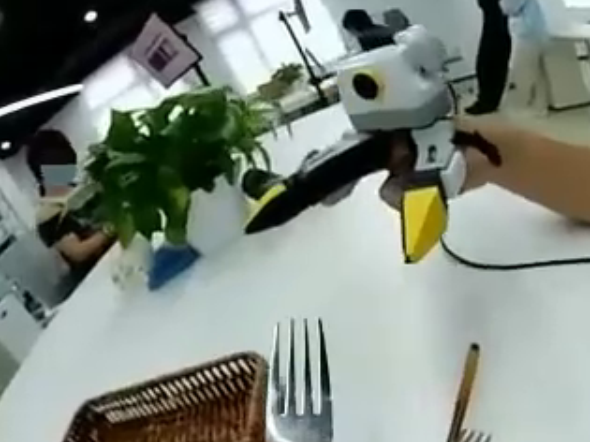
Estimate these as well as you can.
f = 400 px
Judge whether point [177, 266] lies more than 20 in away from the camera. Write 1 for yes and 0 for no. 1
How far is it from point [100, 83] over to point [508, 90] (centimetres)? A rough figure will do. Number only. 465
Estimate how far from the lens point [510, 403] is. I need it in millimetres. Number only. 221
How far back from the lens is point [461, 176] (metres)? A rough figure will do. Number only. 0.24
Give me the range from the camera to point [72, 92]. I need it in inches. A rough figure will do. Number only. 179
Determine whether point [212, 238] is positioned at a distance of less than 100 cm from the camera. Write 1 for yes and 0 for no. 1
